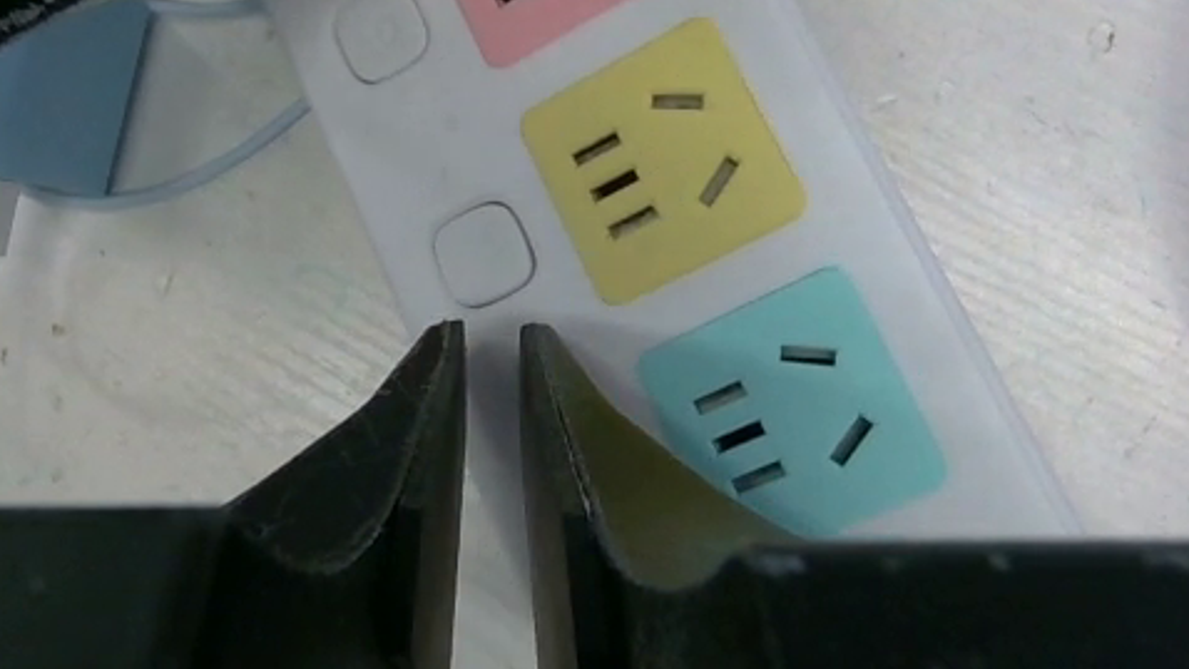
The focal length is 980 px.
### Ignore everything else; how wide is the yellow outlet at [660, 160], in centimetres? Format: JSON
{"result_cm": 3.3}

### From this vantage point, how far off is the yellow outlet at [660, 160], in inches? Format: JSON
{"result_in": 5.6}

